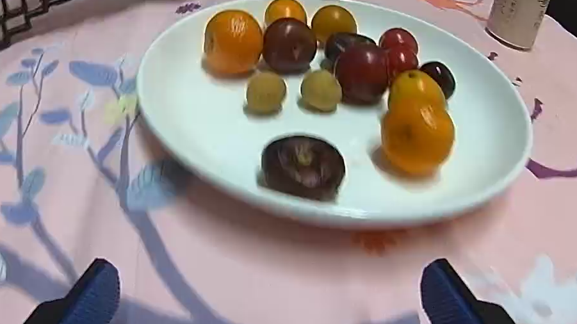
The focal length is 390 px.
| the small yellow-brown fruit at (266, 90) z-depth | 23 cm |
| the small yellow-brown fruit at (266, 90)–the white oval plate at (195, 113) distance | 5 cm |
